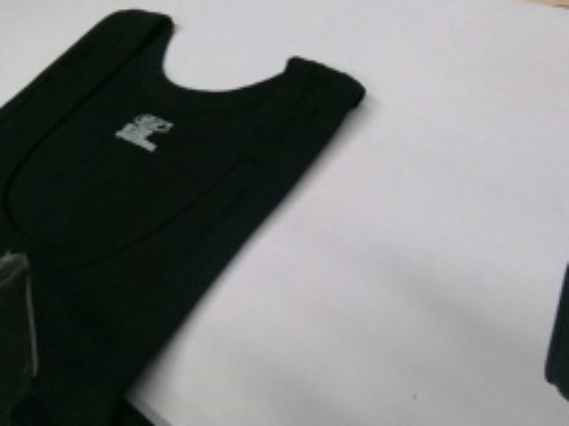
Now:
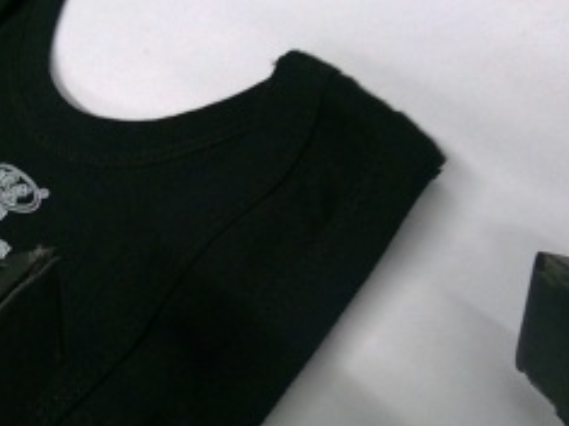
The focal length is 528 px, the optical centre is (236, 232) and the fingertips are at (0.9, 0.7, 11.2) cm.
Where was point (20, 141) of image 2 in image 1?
[153, 104]
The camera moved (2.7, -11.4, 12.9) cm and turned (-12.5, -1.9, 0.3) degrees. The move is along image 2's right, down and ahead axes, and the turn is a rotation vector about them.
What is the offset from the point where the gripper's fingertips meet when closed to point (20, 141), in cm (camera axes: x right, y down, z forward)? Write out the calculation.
Same point in image 1: (153, 104)
Lens distortion: small
Corrected for the turn = (153, 104) rotated by (12.5, 1.9, -0.3) degrees = (164, -26)
Parallax in y = -26 - 141 = -167 px
Pixels from centre = -26 - 232 = -258 px
Depth = (focal length * move down - pixels from centre * move ahead) / parallax = (528 * (-11.4) - (-258) * 12.9) / (-167) = (-6019.2 - (-3328.2)) / (-167) = -2691 / (-167) = 16.1 cm
Right of the camera = (x - centre x) * depth / focal length = (20 - 236) * 16.1 / 528 = -6.6 cm
Down from the camera = (y - centre y) * depth / focal length = (141 - 232) * 16.1 / 528 = -2.8 cm
From the fingertips = (right, down, depth) - fingertips = (-6.6, -2.8, 16.1) - (0.9, 0.7, 11.2) = (-7.5, -3.5, 4.9) cm
Is that point where the fingertips would close? no
